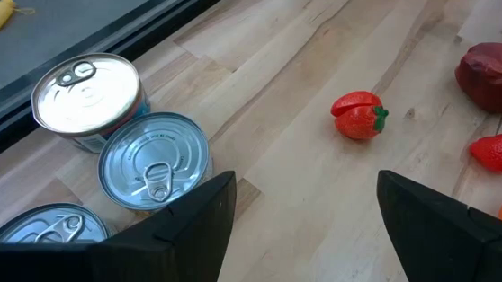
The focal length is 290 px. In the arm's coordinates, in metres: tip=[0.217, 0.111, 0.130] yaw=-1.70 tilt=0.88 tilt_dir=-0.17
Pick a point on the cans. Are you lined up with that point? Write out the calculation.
Cans: pixel (154, 163)
Going straight down, the gripper lands at: (287, 245)
Offset right in the image ≈ -0.107 m
Offset up in the image ≈ 0.055 m
Image right, in the arm's axes = (cos(yaw), sin(yaw)) = (cos(-1.70), sin(-1.70)) = (-0.129, -0.992)
Image up, in the arm's axes = (-sin(yaw), cos(yaw)) = (0.992, -0.129)
Move = offset right × image right + offset up × image up = -0.107 × (-0.129, -0.992) + 0.055 × (0.992, -0.129) = (0.068, 0.099) m
Goal = tip + move = (0.217, 0.111) + (0.068, 0.099) = (0.285, 0.210) m
Distance to move = √(0.068² + 0.099²) = 0.120 m
Lined up (within 0.02 m)? 0.120 ≥ 0.02, so no
